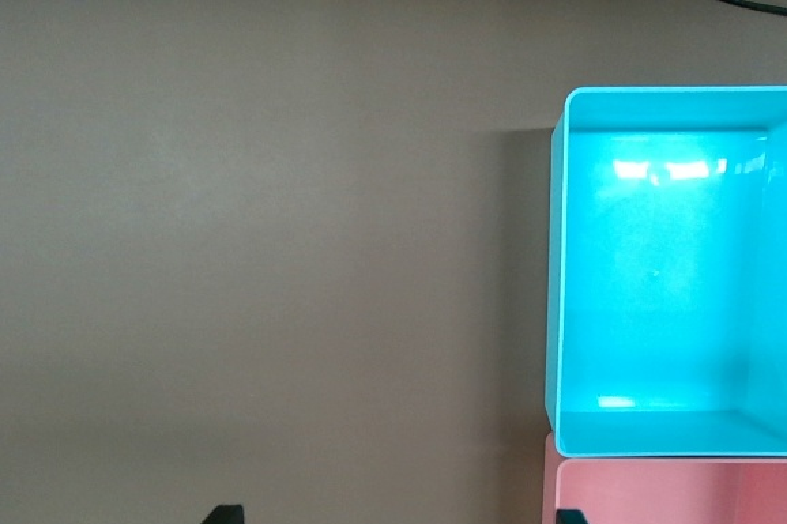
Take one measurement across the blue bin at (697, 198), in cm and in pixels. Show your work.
Actual size ≈ 32.5 cm
Opposite edges: (695, 455), (705, 87)
Size in pixels = √((705 − 695)² + (455 − 87)²) = 368 px
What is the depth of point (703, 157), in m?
0.537
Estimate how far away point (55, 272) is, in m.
0.565
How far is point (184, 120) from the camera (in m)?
0.538
